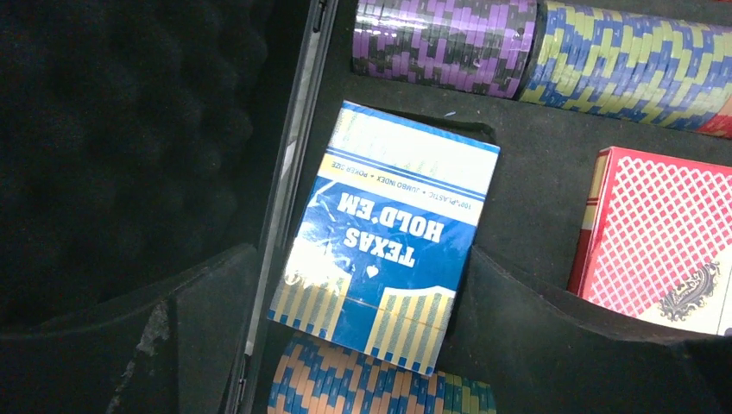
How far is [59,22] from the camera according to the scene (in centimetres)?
9.3

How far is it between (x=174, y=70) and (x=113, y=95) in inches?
0.89

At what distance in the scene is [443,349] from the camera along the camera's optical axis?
154 millimetres

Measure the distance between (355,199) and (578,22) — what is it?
103 mm

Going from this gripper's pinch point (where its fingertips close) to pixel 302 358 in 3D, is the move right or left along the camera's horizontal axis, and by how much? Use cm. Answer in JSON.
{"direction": "left", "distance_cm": 2.3}

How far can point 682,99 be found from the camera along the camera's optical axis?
0.132 m

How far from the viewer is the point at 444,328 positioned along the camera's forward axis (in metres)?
0.132

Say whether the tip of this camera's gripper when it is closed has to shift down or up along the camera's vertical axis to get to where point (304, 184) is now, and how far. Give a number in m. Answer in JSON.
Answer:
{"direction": "up", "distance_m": 0.028}

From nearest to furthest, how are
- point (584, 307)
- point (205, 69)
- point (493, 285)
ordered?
point (584, 307) → point (493, 285) → point (205, 69)

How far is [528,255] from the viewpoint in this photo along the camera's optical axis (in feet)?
0.492

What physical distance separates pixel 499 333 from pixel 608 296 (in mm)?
59

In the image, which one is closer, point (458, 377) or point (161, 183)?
point (161, 183)

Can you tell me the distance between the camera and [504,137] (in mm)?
152

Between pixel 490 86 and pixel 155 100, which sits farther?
pixel 490 86

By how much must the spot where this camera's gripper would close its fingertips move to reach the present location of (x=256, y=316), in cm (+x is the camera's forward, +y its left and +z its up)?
(1.2, 4.4, -2.9)

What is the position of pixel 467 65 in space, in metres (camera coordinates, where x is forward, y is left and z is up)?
(0.143, -0.036, 0.053)

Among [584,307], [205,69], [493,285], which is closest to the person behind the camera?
[584,307]

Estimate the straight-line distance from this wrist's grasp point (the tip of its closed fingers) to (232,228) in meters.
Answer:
0.056

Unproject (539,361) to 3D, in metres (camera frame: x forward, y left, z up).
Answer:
(0.082, -0.037, -0.034)

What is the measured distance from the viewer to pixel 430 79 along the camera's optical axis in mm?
153

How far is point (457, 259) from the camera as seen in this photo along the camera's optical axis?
13.5 centimetres

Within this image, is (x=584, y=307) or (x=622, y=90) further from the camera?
(x=622, y=90)

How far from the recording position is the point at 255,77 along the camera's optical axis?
15.8 centimetres

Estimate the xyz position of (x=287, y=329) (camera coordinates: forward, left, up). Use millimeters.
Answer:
(163, 37, -54)

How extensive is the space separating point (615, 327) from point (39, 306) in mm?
141

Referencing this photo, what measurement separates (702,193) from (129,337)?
18.1 cm

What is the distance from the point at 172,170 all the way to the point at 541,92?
0.459 ft
